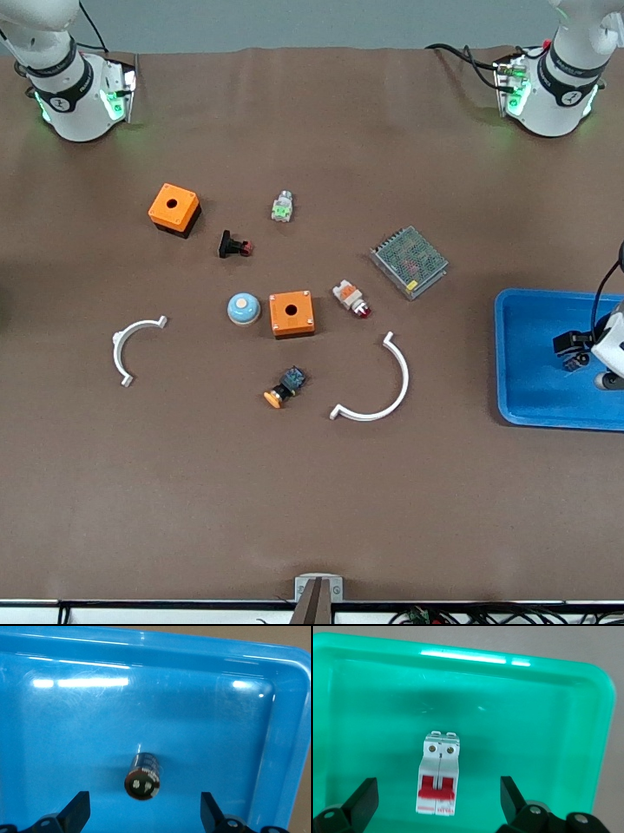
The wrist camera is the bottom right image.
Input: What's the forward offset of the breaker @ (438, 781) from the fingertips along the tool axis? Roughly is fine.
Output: 2cm or so.
